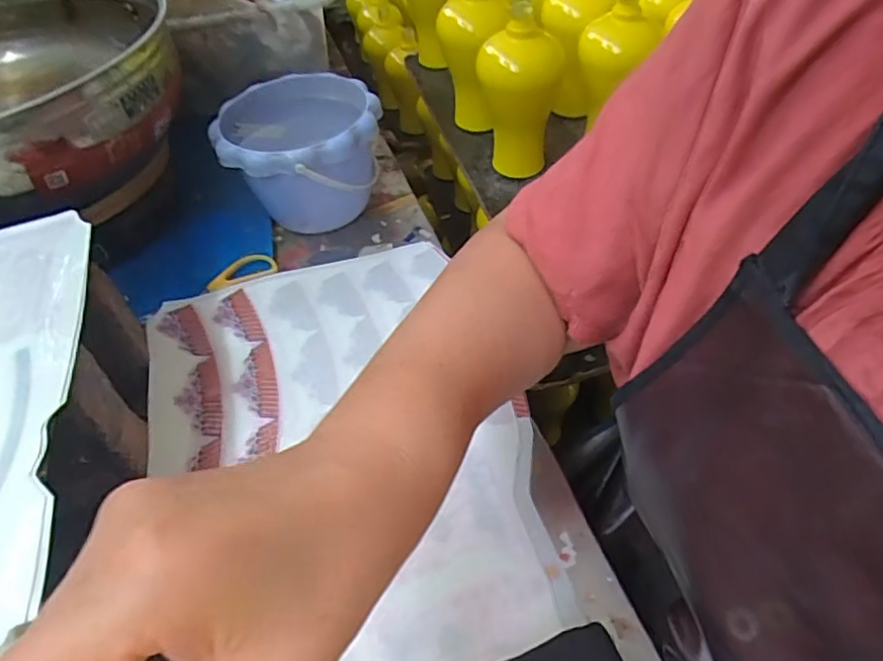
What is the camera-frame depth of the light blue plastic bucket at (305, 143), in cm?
60.5
